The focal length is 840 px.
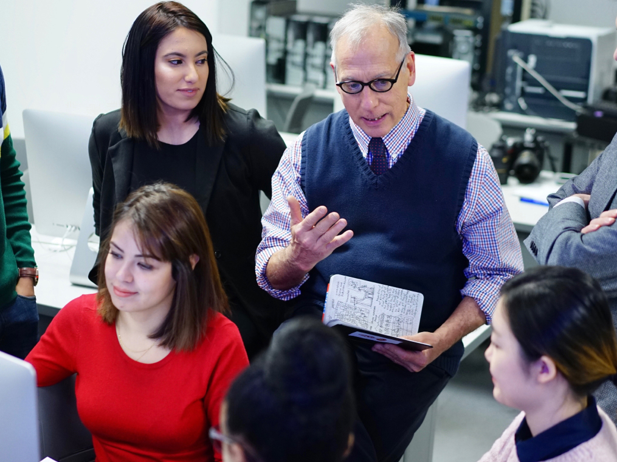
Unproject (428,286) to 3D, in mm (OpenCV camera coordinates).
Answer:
(256, 120, 1795)

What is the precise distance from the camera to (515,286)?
1267 millimetres

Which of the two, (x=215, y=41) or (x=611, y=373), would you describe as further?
(x=215, y=41)

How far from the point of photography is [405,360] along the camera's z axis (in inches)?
69.2

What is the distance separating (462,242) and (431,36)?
12.1ft

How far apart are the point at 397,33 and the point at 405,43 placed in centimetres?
3

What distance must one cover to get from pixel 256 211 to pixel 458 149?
1.94ft

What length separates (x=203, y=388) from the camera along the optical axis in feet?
5.39

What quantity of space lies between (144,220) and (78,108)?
2.65m

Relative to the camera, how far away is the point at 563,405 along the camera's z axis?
123 cm

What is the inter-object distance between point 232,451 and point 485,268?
1.02 metres

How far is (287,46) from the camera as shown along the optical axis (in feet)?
17.4

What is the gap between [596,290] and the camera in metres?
1.23

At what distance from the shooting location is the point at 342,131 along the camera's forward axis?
186cm

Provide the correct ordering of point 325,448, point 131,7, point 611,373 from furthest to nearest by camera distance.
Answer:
1. point 131,7
2. point 611,373
3. point 325,448

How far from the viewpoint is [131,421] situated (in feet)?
5.36

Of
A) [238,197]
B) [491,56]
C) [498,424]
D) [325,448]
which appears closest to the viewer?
[325,448]

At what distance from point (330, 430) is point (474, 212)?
3.14 ft

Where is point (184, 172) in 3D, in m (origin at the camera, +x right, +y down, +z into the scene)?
(-0.30, -0.14, 2.07)

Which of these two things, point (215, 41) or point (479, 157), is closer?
point (479, 157)

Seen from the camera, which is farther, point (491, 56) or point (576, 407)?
point (491, 56)

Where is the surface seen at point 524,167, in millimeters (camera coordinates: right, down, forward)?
(959, -280, 3712)

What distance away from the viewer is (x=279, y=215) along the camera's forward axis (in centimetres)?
189
